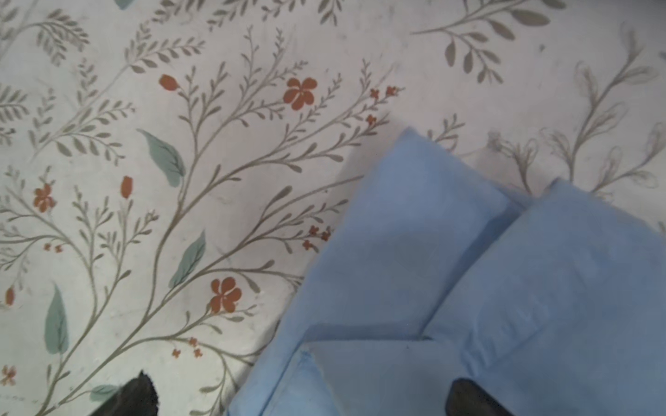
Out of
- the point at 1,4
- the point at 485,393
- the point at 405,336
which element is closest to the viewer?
the point at 485,393

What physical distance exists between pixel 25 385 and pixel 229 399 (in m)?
0.111

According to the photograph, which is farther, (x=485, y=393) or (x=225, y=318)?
(x=225, y=318)

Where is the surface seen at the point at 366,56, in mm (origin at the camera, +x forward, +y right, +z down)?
(139, 14, -61)

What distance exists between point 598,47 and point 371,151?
9.3 centimetres

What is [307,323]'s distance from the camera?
0.425 feet

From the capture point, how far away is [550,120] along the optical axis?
0.436ft

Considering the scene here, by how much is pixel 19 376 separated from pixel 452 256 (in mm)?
218

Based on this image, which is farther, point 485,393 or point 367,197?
point 367,197

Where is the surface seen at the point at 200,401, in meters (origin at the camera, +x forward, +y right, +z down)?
(0.134, -0.061, 0.083)

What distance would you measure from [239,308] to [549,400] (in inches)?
4.94

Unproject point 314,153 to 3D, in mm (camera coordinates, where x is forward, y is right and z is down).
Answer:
(137, -8, -22)

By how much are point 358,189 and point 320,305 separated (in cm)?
4.8

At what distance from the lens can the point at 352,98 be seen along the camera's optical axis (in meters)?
0.138

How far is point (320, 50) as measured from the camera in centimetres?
14.0

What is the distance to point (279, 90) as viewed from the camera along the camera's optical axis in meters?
0.140

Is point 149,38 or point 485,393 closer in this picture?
point 485,393

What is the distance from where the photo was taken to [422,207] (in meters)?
0.130

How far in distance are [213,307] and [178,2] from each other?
0.137 metres

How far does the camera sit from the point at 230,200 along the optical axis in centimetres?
13.8

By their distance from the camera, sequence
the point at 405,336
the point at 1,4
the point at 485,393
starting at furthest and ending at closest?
the point at 1,4 → the point at 405,336 → the point at 485,393

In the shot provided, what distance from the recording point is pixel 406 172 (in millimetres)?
131

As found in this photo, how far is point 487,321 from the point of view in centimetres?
12.3
